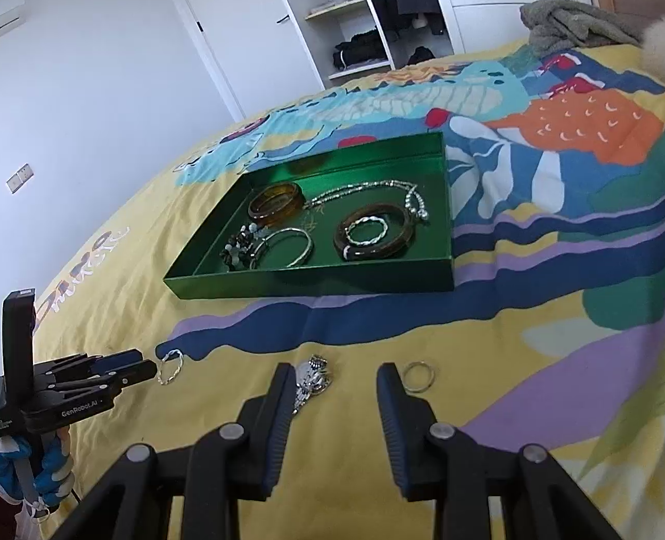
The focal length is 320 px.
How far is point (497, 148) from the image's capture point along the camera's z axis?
28.7 centimetres

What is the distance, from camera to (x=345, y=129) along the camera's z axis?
52.8 centimetres

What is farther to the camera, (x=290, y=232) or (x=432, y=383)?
(x=290, y=232)

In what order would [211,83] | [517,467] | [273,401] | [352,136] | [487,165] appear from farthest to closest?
[211,83], [352,136], [487,165], [273,401], [517,467]

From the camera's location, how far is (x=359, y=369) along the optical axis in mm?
201

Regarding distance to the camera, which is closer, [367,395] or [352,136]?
[367,395]

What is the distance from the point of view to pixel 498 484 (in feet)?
0.19

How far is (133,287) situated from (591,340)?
0.53 metres

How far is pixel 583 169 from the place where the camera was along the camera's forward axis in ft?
0.73

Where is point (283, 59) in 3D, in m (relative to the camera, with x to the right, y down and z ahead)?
(-0.360, -1.540, 1.917)

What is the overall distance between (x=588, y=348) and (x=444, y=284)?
0.11 metres

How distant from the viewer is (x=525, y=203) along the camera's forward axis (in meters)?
0.23

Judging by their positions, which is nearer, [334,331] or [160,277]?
[334,331]

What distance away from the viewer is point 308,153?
51.0 cm

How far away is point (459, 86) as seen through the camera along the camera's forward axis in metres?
0.55

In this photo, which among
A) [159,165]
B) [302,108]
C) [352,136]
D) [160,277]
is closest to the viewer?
[160,277]

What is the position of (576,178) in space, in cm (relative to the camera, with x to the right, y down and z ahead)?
(22.7, -9.0, 22.2)

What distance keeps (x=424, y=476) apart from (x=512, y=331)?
0.459 feet

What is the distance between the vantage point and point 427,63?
904 millimetres

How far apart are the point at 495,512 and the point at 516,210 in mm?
225

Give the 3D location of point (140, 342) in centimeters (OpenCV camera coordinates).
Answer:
(-22.9, 8.2, 32.0)

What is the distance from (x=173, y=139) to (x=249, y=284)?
224.6 centimetres

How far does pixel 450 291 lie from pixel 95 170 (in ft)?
6.89
